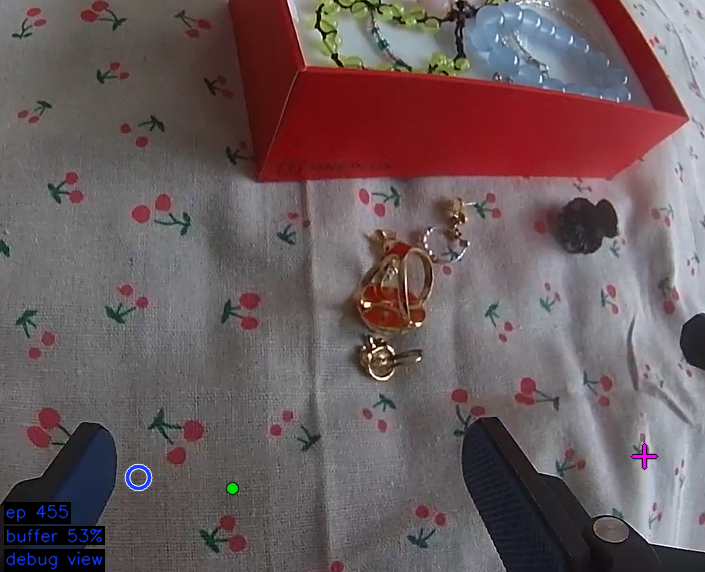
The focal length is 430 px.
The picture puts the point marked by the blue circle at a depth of 126 mm.
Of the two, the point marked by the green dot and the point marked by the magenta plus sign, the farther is the point marked by the magenta plus sign.
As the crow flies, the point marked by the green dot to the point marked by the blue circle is 27 mm.
